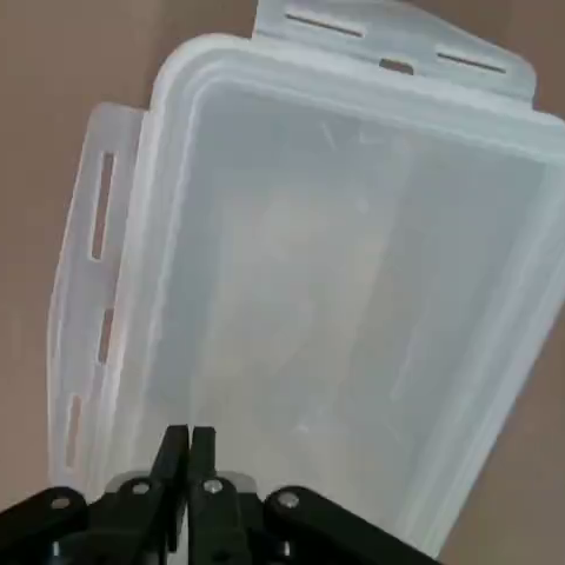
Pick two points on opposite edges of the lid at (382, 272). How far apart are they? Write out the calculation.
True span ~ 30.0 cm
Opposite edges: (68, 219), (562, 303)
Span in the image = sqrt((562 - 68)**2 + (303 - 219)**2) = 501 px
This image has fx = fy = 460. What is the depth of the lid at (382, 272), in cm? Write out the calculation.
Distance = focal length * true span / span in the image = 460 * 30.0 / 501 = 27.5 cm
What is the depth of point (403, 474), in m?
0.317
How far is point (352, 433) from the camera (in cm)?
31.3
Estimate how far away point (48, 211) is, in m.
0.264
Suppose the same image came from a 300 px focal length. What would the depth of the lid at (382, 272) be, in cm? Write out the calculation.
Distance = focal length * true span / span in the image = 300 * 30.0 / 501 = 18.0 cm
